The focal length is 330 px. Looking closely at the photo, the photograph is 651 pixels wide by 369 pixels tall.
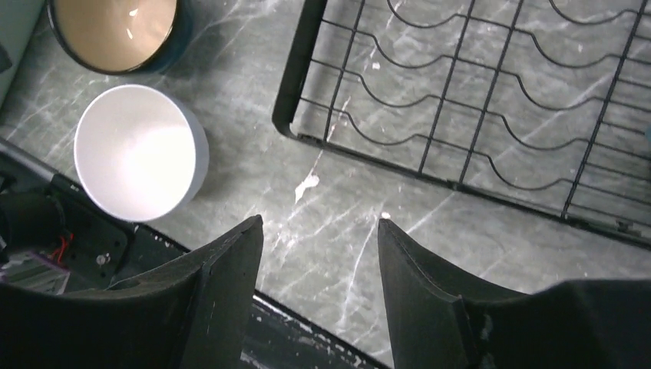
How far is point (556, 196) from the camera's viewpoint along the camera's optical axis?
301 mm

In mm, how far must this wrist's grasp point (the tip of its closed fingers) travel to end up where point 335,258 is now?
194

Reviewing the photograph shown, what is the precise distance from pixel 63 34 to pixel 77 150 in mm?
101

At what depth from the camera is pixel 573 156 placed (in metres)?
0.297

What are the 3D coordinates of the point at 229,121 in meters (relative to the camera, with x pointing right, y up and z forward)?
(-0.105, 0.062, 0.339)

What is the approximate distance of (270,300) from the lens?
13.70 inches

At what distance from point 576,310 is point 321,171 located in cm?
30.1

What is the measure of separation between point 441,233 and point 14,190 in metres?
0.464

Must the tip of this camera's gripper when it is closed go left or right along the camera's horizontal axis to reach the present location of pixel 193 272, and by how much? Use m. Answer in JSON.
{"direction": "left", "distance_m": 0.029}

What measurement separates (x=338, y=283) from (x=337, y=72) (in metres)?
0.208

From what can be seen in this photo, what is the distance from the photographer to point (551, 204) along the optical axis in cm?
30.3

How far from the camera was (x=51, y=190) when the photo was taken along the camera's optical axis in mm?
362

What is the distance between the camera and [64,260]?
36.7 centimetres

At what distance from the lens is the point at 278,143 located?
13.14 inches

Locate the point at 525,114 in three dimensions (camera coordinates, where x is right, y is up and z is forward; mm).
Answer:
(176, 62, 300)

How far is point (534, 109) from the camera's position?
11.77 inches

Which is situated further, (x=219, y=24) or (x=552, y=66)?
(x=219, y=24)

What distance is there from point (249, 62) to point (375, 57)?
0.124 m

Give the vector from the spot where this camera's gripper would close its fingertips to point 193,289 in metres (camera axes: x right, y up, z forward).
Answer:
(-0.027, -0.006, -0.072)

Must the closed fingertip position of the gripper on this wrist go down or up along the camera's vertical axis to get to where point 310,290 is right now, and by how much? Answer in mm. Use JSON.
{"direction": "down", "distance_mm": 91}

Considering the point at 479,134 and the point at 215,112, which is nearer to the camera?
the point at 479,134

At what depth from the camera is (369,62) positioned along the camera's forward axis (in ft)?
1.038

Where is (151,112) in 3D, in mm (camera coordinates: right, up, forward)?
(-173, 67, 317)

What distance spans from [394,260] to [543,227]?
26.8 cm

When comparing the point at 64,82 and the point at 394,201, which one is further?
the point at 64,82
